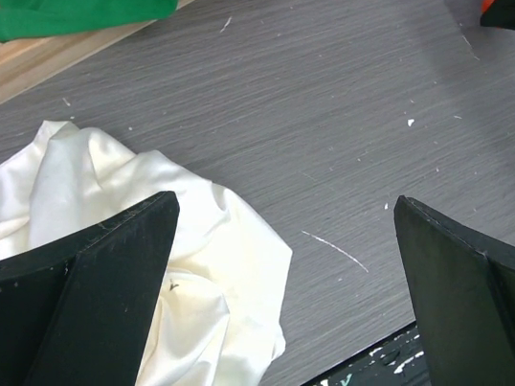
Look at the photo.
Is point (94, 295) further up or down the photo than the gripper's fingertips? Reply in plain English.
Point (94, 295) is further down in the photo.
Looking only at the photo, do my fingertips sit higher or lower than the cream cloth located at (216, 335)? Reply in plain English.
In the photo, the fingertips appear higher than the cream cloth located at (216, 335).
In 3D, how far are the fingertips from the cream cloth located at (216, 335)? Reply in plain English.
Estimated at 184 millimeters.
